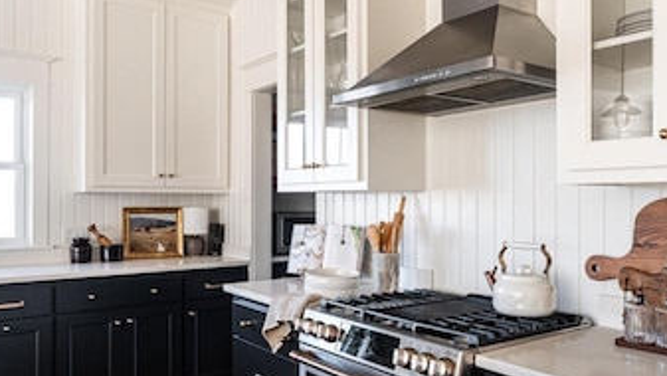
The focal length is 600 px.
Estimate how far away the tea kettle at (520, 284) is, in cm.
196.1
